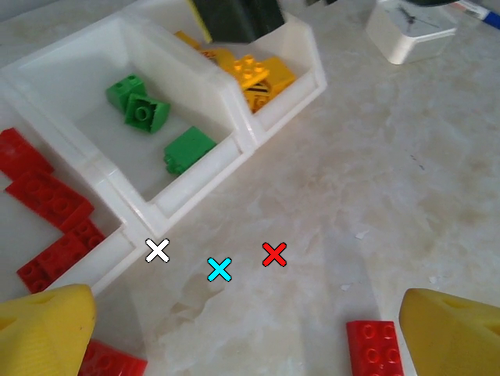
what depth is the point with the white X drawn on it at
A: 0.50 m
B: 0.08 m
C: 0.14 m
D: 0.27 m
D: 0.27 m
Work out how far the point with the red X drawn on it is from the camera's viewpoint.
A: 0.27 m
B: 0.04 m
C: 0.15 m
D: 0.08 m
A: 0.27 m
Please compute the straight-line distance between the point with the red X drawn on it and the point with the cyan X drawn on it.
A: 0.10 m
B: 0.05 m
B: 0.05 m
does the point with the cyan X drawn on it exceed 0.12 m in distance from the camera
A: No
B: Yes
B: Yes
